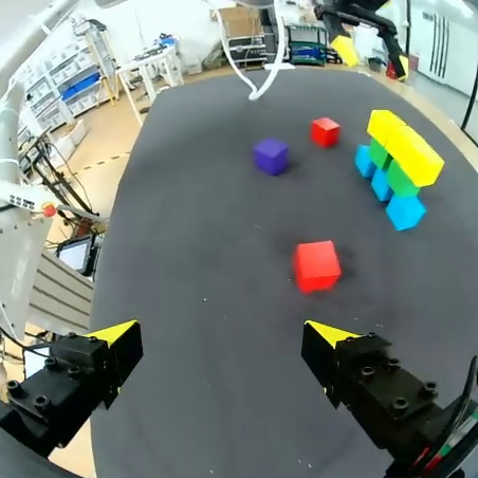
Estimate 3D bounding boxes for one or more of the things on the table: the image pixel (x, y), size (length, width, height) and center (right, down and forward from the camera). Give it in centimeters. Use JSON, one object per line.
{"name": "red cube", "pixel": [316, 265], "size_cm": [3.2, 3.2, 3.1], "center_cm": [6.1, 2.5, 17.2]}

